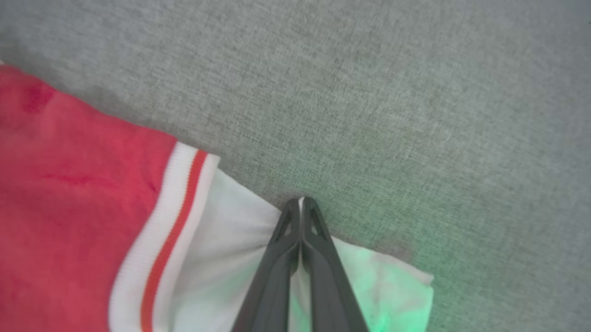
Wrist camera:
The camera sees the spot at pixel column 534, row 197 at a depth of 108 mm.
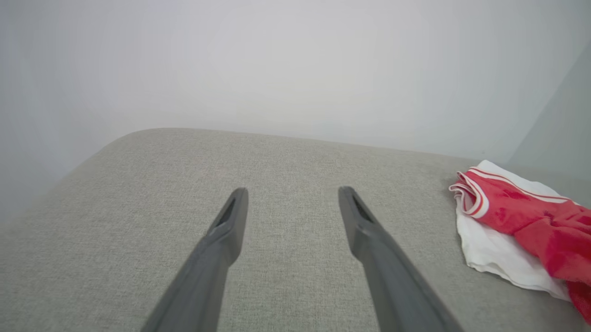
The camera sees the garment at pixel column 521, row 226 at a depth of 256 mm.
